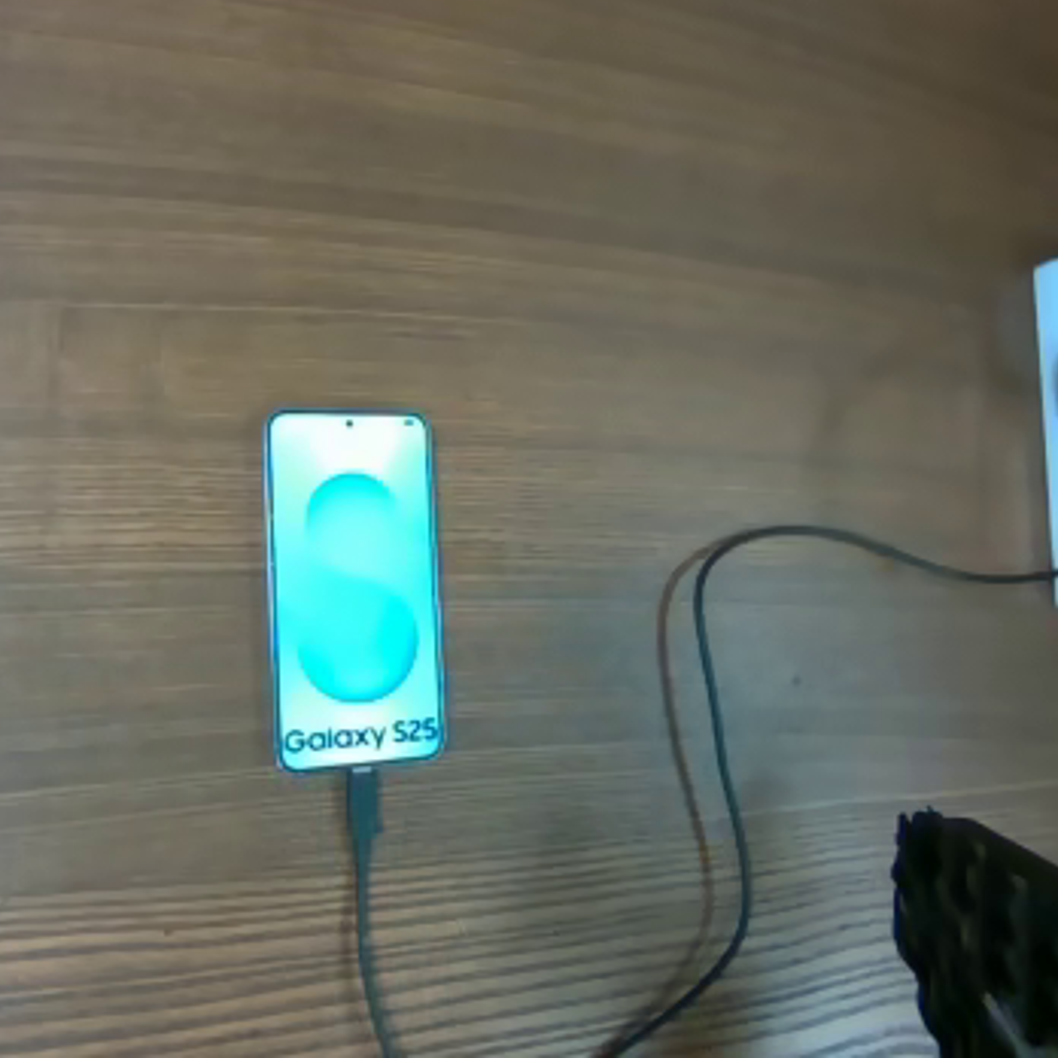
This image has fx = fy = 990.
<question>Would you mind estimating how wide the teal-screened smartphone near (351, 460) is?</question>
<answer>7.1 cm wide.</answer>
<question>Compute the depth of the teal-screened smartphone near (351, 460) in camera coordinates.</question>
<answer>41.2 cm, roughly.</answer>
